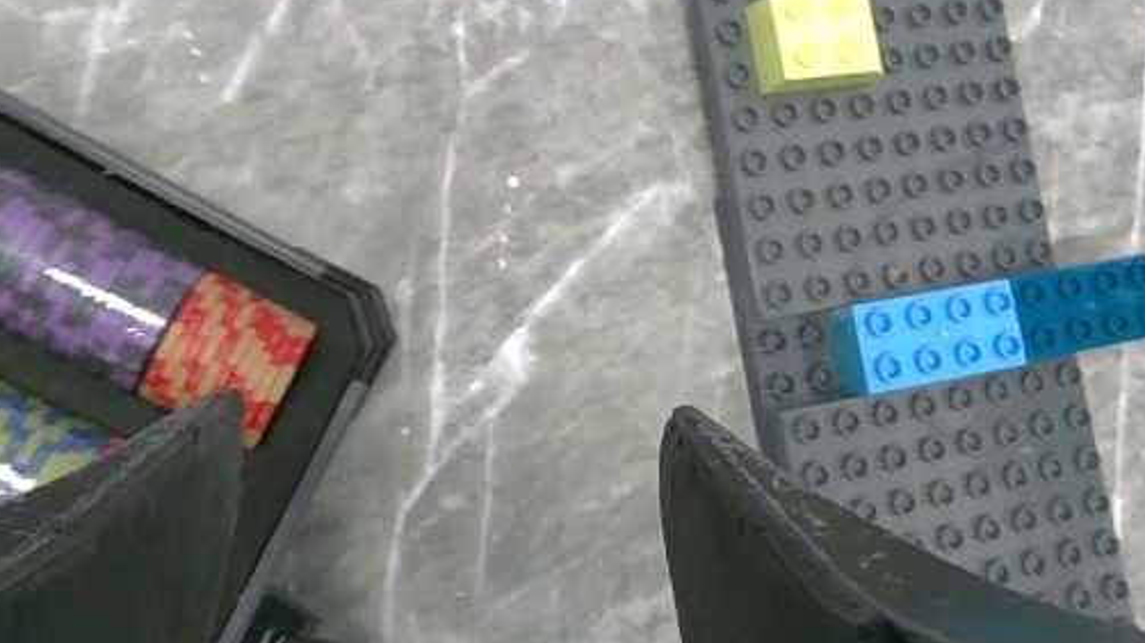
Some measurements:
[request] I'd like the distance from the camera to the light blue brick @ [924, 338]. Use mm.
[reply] The light blue brick @ [924, 338] lies at roughly 347 millimeters from the camera.
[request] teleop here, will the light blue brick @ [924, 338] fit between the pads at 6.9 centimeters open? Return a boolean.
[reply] true
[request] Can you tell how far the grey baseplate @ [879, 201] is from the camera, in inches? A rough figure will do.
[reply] The grey baseplate @ [879, 201] is at a depth of 14 inches.
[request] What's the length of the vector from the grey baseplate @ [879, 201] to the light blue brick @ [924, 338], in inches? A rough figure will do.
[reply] The straight-line distance between the grey baseplate @ [879, 201] and the light blue brick @ [924, 338] is 2 inches.
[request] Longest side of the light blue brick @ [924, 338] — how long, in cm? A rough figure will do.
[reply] The physical length of the light blue brick @ [924, 338] comes to roughly 7 centimeters.
